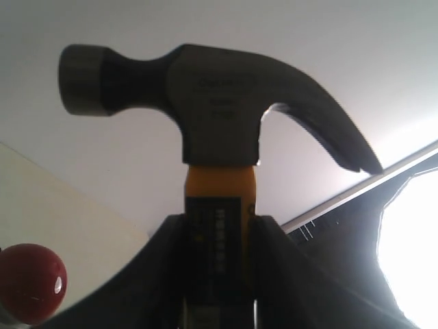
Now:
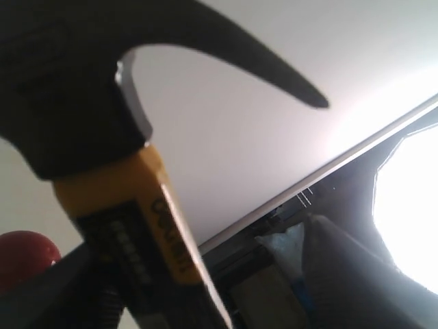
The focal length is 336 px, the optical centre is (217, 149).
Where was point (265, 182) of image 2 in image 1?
[269, 212]
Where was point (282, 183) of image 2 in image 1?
[286, 214]
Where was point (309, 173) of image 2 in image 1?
[314, 206]
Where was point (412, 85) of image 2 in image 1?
[421, 126]
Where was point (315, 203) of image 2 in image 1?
[317, 236]
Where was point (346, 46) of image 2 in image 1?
[358, 84]
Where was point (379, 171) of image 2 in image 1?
[385, 209]
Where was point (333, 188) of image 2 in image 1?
[337, 222]
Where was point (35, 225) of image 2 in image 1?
[42, 238]
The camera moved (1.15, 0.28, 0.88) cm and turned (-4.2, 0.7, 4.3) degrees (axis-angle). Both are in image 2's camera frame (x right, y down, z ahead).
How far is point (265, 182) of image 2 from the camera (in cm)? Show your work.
In image 1: (269, 212)
Lens distortion: small
With the camera's turn undone = (269, 212) rotated by (4.2, -0.7, -4.3) degrees = (268, 183)
Shift in x = 268 - 265 = 3 px, too small to triangulate
Estimated depth: about 117.4 cm
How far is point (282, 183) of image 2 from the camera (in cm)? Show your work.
In image 1: (286, 214)
Lens distortion: small
With the camera's turn undone = (286, 214) rotated by (4.2, -0.7, -4.3) degrees = (285, 184)
Shift in x = 285 - 282 = 3 px, too small to triangulate
Estimated depth: about 125.3 cm
